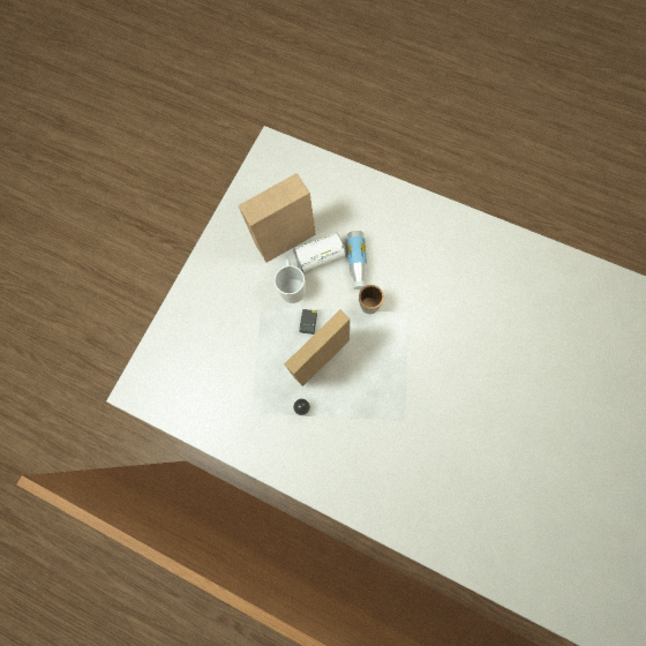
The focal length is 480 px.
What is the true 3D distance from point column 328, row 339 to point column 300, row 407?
~0.225 m
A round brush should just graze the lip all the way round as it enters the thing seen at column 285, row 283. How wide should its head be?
~0.068 m
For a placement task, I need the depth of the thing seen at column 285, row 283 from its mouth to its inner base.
~0.081 m
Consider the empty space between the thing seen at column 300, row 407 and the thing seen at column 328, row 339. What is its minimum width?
~0.030 m
